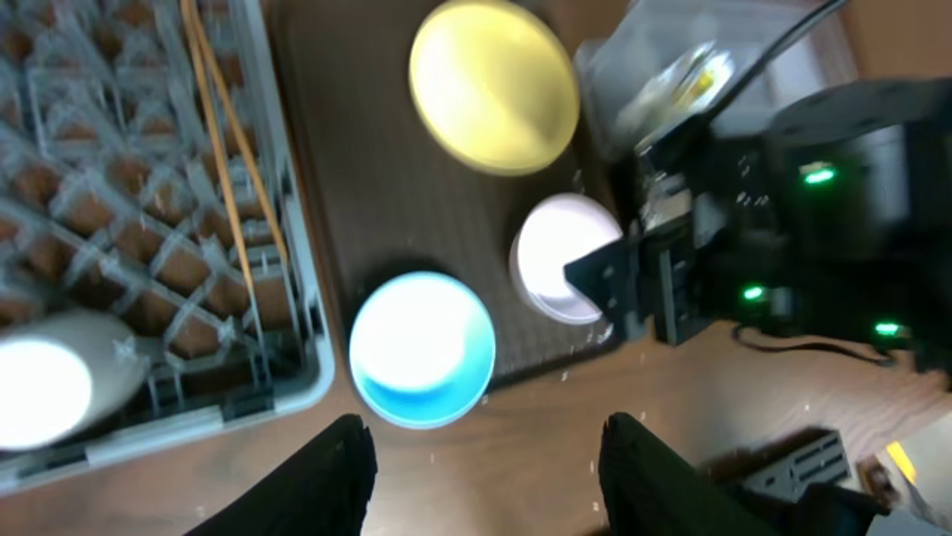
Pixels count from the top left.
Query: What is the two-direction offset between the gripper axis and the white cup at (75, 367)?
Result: You'd move 21.9 centimetres to the left and 8.9 centimetres down.
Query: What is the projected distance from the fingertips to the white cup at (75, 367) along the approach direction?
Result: 13.8 centimetres in the pointing direction.
